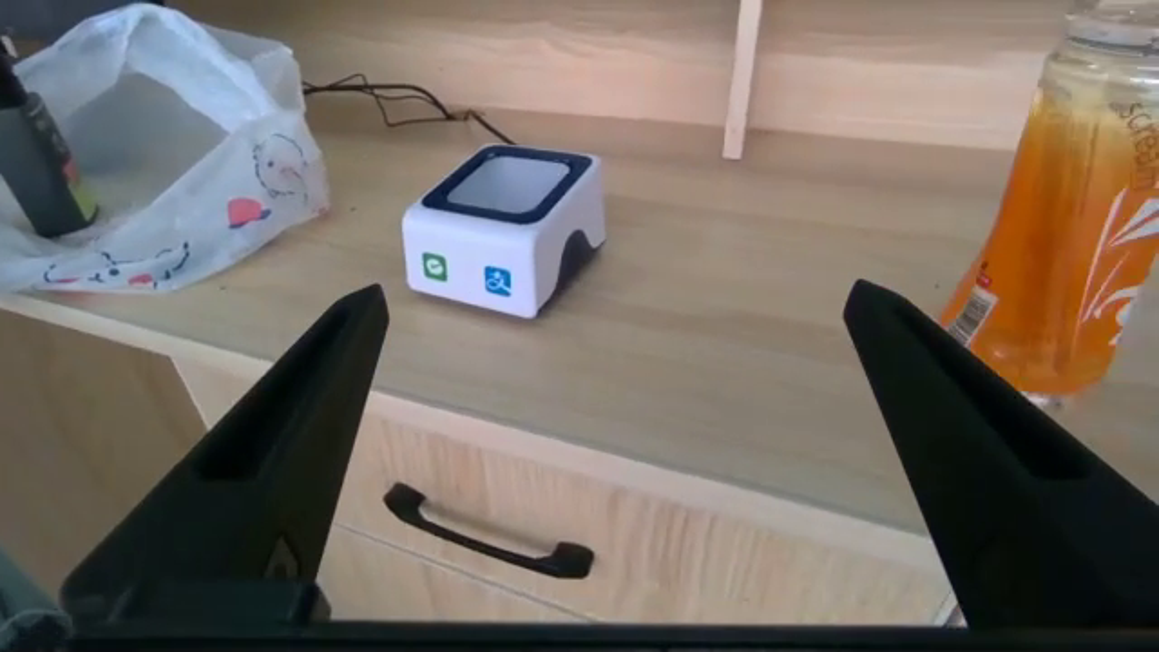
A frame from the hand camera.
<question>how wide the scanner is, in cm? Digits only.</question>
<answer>13.6</answer>
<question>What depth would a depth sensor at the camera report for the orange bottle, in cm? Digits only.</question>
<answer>22.7</answer>
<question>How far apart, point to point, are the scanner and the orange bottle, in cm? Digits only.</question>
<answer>26.2</answer>
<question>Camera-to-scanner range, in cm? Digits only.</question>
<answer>33.7</answer>
